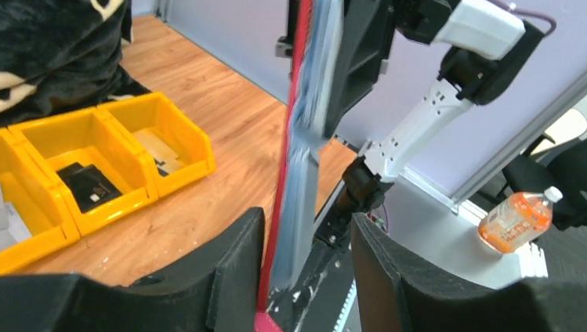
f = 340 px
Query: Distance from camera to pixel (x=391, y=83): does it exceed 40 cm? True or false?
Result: true
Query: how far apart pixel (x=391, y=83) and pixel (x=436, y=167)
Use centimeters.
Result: about 25.9 cm
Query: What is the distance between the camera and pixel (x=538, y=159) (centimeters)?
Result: about 236.2 cm
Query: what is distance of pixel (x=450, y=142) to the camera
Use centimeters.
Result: about 84.2 cm
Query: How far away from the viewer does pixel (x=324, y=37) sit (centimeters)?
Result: about 16.4 cm
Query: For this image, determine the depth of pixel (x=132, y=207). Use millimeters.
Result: about 519 mm
